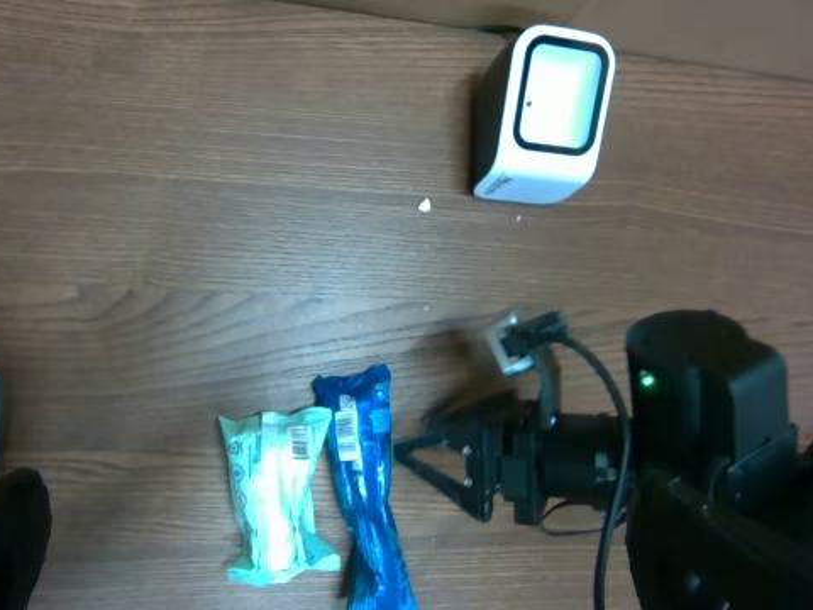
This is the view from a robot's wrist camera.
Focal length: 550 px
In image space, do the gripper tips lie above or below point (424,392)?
Below.

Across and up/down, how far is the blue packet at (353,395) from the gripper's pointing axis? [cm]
1.6 cm right, then 17.8 cm down.

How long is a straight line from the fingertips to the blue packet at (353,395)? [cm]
33.5 cm.

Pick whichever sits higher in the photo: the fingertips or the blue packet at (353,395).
The blue packet at (353,395).

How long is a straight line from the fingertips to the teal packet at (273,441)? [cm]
31.6 cm.

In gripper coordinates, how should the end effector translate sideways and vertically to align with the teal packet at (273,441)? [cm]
4.3 cm left, then 19.2 cm down.

